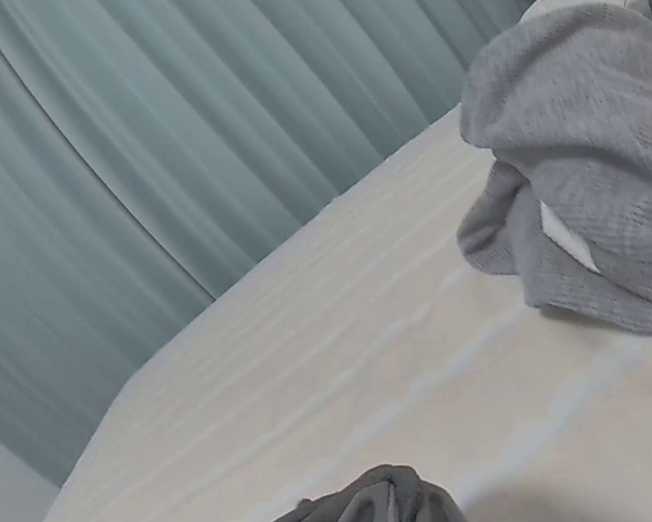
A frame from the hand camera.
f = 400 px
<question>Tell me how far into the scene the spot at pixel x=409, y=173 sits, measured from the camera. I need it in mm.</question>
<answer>665 mm</answer>
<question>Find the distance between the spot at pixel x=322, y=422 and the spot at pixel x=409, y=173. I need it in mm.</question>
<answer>502 mm</answer>
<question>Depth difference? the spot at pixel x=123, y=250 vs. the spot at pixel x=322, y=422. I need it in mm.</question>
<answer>1169 mm</answer>
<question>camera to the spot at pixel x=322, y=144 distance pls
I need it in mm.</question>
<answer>1310 mm</answer>
